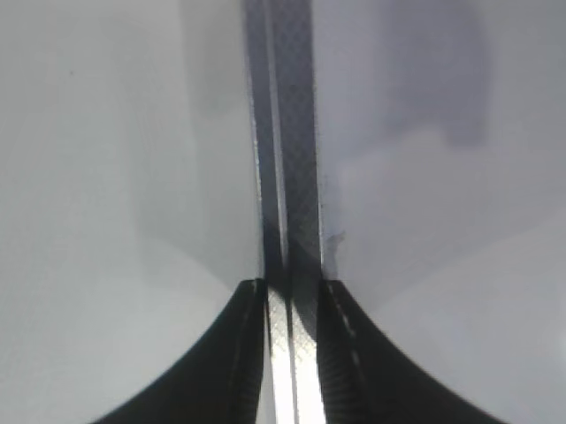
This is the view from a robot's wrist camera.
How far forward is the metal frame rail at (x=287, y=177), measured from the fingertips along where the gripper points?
1.6cm.
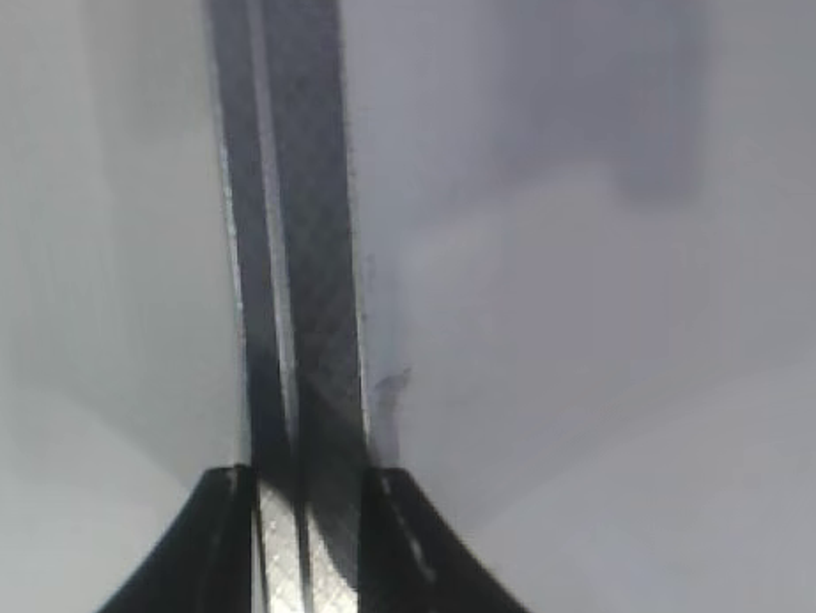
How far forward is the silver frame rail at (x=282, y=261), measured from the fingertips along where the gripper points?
1.7cm.
